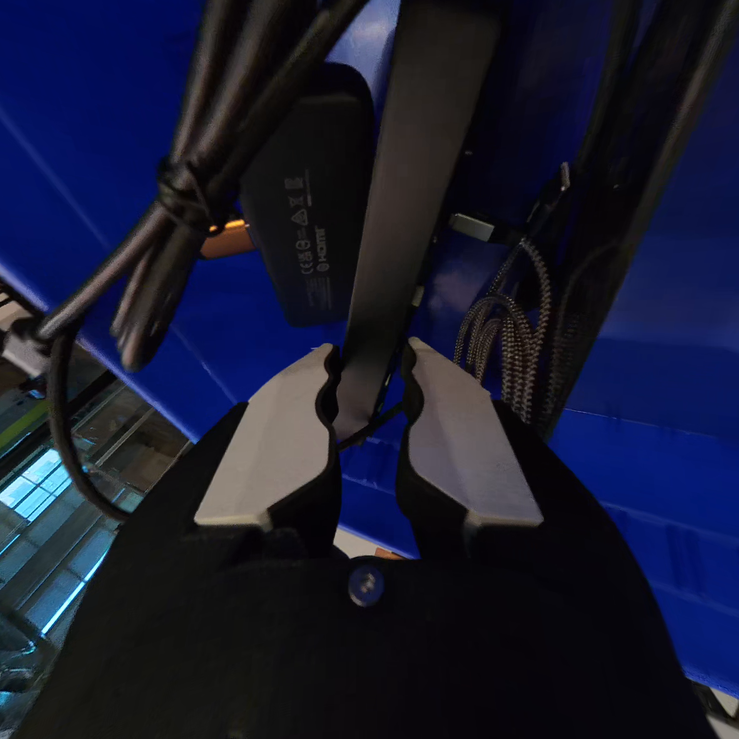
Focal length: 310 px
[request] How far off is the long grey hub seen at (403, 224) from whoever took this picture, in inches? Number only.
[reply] 3.4
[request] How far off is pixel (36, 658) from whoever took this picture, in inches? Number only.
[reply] 138.8
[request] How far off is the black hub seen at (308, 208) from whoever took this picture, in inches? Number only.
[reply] 3.8
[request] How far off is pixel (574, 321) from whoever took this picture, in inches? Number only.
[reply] 3.1
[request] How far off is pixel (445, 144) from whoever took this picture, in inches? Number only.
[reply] 2.8
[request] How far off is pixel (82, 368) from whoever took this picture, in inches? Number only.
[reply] 144.8
